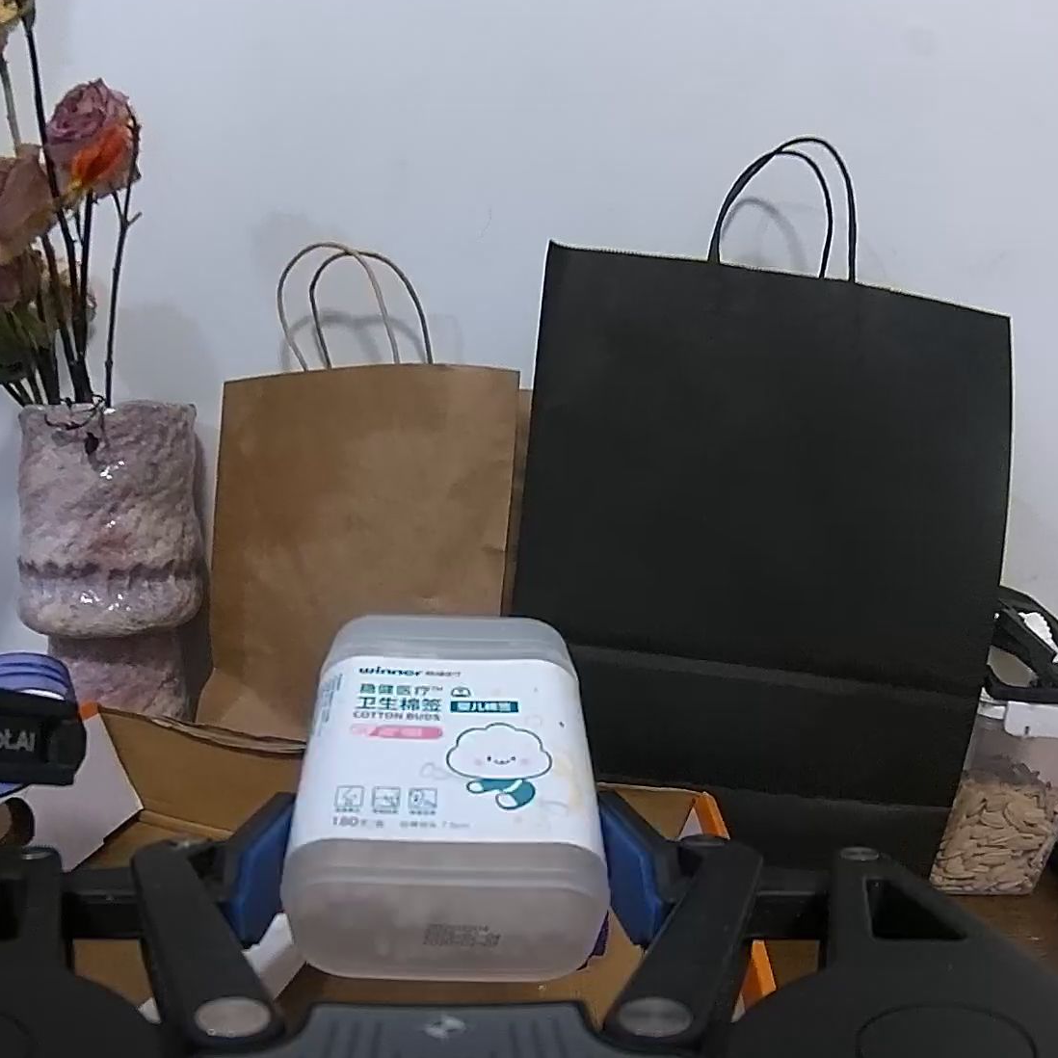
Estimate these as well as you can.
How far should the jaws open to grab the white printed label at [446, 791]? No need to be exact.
Approx. 5 cm

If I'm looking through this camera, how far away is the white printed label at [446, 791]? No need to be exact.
Approx. 12 cm

